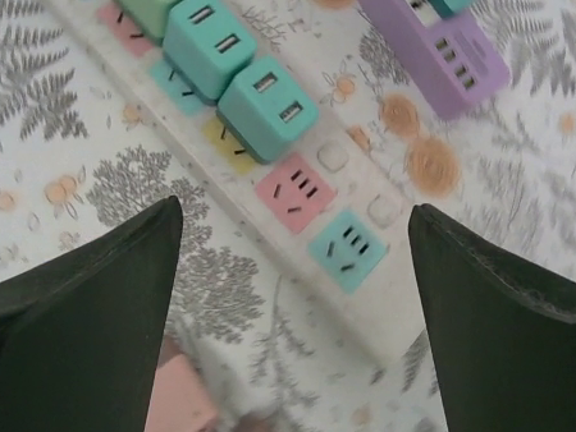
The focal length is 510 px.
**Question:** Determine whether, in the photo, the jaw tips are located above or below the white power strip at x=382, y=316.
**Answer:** In the photo, the jaw tips are above the white power strip at x=382, y=316.

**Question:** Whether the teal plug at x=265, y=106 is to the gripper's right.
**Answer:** no

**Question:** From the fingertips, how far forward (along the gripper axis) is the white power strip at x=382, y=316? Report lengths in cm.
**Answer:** Roughly 2.3 centimeters.

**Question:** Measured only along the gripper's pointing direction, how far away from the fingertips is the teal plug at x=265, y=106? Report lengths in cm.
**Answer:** The teal plug at x=265, y=106: 8.1 centimeters.

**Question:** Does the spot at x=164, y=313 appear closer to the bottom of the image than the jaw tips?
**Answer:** Yes.

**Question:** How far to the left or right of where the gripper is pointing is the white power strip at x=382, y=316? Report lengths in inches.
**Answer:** I'd say 1.8 inches to the right.

